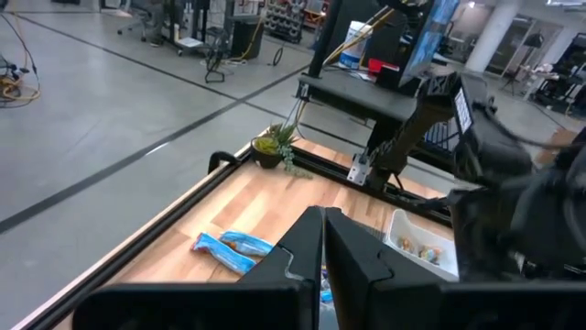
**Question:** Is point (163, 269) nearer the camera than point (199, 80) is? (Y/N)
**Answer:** Y

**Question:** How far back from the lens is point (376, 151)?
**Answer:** 0.78 metres

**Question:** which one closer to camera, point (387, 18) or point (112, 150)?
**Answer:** Point (387, 18)

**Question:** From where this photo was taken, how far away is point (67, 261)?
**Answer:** 1.25 metres

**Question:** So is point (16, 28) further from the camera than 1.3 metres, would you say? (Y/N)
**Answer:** Y

